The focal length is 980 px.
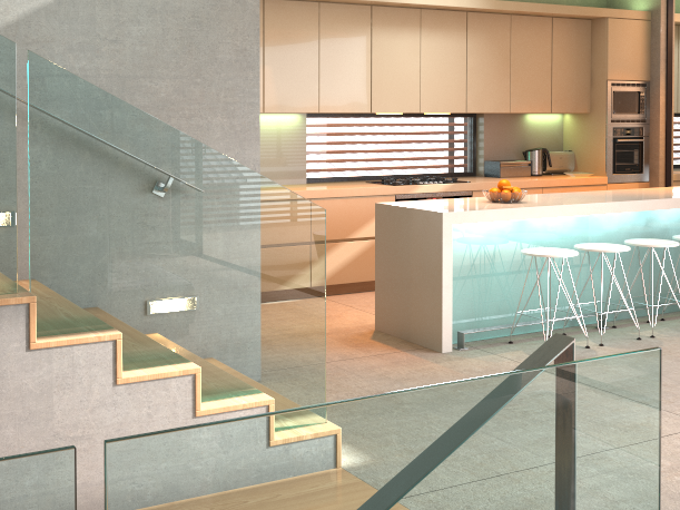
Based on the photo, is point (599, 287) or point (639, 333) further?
point (599, 287)

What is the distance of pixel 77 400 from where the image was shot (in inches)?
148

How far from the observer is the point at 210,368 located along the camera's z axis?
162 inches

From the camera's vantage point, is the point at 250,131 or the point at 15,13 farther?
the point at 250,131

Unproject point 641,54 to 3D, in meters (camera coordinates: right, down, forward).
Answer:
(3.06, -2.03, 9.83)

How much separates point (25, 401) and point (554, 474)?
2162 millimetres

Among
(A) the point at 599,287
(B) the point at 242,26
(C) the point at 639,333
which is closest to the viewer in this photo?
(B) the point at 242,26

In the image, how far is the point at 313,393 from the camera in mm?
4380

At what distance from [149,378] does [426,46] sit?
222 inches

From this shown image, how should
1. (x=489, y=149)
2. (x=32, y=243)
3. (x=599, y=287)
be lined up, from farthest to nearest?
(x=489, y=149), (x=599, y=287), (x=32, y=243)

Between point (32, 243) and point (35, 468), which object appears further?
point (32, 243)

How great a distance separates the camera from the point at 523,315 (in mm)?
6927

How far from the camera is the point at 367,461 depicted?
1966mm

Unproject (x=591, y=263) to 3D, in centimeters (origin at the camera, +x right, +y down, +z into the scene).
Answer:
(182, 6, 720)

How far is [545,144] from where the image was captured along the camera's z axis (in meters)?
10.1

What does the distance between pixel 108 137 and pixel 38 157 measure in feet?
0.91

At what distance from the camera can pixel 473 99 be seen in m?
9.11

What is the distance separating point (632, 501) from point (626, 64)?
8.08 meters

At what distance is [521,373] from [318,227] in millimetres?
2233

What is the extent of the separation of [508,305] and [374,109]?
2.51 m

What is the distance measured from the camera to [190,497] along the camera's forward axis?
5.84 ft

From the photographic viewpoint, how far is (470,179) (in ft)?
30.6

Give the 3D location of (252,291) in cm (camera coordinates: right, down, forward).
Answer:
(-37, 15, 417)
